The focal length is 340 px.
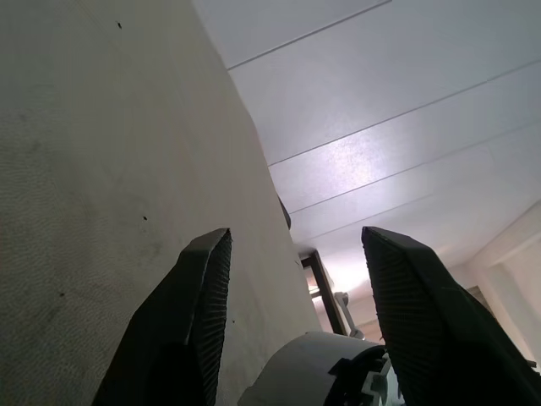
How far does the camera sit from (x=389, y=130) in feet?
3.289

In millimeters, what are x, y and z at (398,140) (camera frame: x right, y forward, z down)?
(407, 1059, -204)

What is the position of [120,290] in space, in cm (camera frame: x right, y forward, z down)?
(-5.4, 11.7, 3.1)

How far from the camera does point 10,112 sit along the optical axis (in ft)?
0.325

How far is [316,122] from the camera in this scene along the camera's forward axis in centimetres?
91.4

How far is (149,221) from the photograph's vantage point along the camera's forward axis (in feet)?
0.506

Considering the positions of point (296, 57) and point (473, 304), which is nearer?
point (473, 304)

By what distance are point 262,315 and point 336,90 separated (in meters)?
0.692

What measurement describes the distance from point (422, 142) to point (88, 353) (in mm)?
1163

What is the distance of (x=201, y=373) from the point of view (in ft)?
0.213

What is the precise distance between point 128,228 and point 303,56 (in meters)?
0.679

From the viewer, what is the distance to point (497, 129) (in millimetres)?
1096

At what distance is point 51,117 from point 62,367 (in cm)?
8.2

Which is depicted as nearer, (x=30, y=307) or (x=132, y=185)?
(x=30, y=307)

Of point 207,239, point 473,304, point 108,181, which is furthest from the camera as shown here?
point 108,181

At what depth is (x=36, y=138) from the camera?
0.347 feet

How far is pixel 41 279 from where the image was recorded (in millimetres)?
89

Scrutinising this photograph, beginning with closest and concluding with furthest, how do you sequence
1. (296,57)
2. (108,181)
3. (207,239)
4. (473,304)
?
(473,304) → (207,239) → (108,181) → (296,57)

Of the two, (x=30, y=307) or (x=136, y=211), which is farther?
(x=136, y=211)

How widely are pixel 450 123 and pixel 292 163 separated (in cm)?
50.8

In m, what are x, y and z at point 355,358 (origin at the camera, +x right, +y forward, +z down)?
(0.034, 0.134, 0.063)

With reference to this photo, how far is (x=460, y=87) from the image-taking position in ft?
2.988

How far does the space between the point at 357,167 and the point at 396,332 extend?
1118 mm
